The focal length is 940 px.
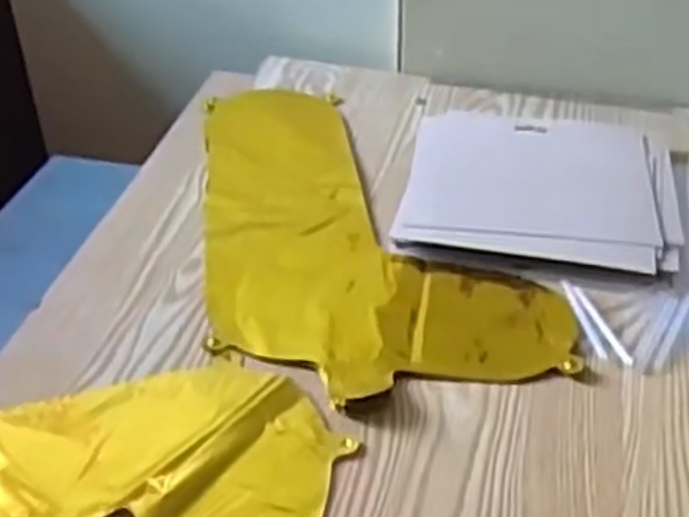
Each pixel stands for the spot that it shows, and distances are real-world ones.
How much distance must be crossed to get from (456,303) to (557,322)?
0.07 meters

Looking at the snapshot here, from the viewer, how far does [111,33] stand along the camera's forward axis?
4.046ft

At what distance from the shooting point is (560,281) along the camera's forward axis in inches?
26.57

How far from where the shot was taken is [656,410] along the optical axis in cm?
57.6

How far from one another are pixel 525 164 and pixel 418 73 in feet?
0.72

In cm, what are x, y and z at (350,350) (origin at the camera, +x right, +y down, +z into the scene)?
(0.4, 6.0, 61.7)

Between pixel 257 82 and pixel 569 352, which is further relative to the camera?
pixel 257 82

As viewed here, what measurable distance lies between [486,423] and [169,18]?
2.886 feet

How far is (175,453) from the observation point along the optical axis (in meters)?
0.55

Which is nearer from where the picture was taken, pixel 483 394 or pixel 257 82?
pixel 483 394

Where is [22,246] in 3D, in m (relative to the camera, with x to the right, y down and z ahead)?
(-0.266, -0.010, 0.787)

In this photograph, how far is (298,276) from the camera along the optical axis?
686 millimetres

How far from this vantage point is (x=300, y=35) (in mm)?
1363

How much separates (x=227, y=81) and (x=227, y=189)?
200 millimetres

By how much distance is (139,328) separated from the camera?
2.121 feet

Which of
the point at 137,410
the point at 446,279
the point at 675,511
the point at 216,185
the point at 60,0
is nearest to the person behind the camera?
the point at 675,511

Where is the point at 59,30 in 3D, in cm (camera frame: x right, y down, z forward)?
(-35.9, -28.7, 119.1)

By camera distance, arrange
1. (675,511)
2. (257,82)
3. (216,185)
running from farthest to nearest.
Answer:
(257,82) > (216,185) > (675,511)

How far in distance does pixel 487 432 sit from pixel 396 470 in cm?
6.4

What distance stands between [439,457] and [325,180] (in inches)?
12.30

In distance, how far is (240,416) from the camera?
57.6cm

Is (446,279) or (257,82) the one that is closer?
(446,279)

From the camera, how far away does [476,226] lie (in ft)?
2.37
